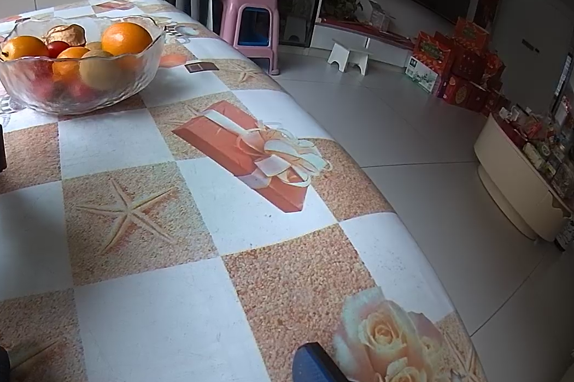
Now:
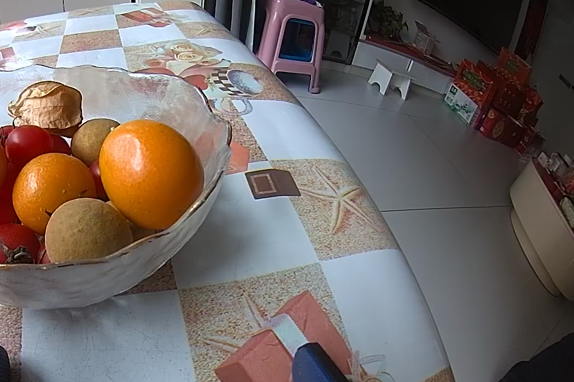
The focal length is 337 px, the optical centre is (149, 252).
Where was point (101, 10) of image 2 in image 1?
[79, 4]
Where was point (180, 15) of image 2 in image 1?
[142, 1]
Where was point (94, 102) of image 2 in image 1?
[91, 34]
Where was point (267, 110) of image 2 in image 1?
[200, 43]
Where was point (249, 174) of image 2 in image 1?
[186, 67]
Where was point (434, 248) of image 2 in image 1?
[399, 197]
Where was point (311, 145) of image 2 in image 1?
[229, 55]
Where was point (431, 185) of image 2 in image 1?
[392, 145]
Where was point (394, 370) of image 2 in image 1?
[289, 133]
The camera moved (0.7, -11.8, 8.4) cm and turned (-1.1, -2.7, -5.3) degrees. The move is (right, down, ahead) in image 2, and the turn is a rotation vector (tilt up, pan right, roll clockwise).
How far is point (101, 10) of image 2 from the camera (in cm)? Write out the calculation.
In image 1: (79, 4)
Lens distortion: too large to triangulate
Depth by eye ≈ 36.8 cm
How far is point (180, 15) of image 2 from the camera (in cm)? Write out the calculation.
In image 1: (142, 1)
Lens distortion: too large to triangulate
Depth by eye ≈ 34.5 cm
